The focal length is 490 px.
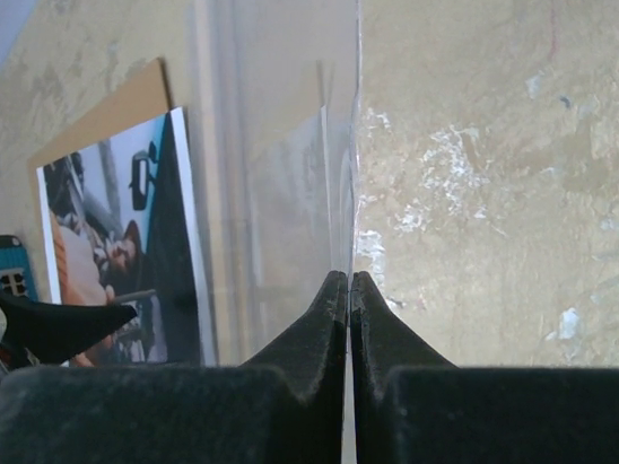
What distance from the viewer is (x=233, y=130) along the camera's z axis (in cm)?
37.8

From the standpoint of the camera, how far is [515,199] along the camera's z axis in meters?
0.240

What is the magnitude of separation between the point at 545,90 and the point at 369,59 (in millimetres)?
107

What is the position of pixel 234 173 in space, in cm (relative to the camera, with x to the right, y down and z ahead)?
(-5.7, -4.5, 38.2)

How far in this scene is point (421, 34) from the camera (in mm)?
267

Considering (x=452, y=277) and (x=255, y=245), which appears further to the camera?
(x=255, y=245)

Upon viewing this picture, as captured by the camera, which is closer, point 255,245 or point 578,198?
point 578,198

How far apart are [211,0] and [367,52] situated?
0.158 metres

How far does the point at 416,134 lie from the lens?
10.85 inches

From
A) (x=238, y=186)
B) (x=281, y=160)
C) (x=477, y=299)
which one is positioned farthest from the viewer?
(x=238, y=186)

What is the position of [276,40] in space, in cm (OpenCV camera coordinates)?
(-2.3, -13.3, 34.3)

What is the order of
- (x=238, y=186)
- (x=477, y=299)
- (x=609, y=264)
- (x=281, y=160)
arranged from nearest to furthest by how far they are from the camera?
(x=609, y=264) → (x=477, y=299) → (x=281, y=160) → (x=238, y=186)

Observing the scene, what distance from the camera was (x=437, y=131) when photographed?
0.266m

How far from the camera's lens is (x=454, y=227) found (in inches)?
10.40

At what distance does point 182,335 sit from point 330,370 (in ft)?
1.259

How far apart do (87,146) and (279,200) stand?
27.7 cm

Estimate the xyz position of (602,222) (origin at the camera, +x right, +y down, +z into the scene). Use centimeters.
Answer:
(13.5, -0.4, 21.4)

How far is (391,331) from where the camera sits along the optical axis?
0.094 metres

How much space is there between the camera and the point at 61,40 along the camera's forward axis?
552mm

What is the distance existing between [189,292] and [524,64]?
31.4 centimetres

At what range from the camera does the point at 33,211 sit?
0.641m

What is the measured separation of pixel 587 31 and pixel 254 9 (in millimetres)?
228

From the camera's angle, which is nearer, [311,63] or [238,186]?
[311,63]
